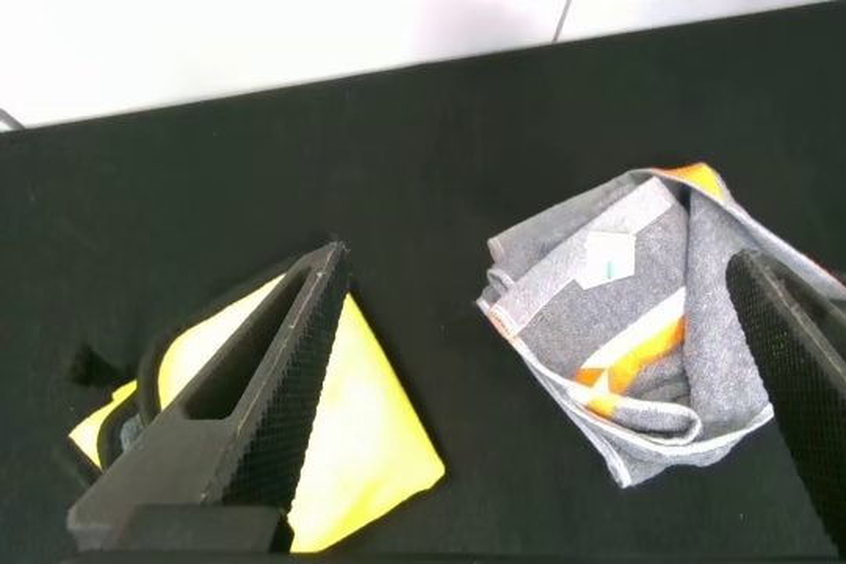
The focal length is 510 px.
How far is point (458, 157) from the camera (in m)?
0.389
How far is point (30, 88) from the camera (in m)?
0.324
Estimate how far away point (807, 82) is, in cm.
46.7
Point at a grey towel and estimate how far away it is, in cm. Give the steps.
Position in the image: (603, 300)
Opposite edges: (581, 194), (761, 423)
Size in the image = sqrt((761 - 581)**2 + (423 - 194)**2) = 291 px
True size ~ 19.8 cm
Depth = focal length * true size / size in the image = 510 * 19.8 / 291 = 34.7 cm
